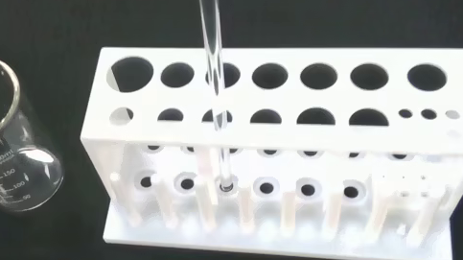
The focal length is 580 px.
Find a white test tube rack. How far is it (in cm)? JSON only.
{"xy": [352, 142], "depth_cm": 31.8}
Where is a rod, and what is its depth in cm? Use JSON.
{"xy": [214, 30], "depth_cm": 26.2}
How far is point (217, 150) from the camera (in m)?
0.366
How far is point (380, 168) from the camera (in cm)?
39.6
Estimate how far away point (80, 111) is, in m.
0.472
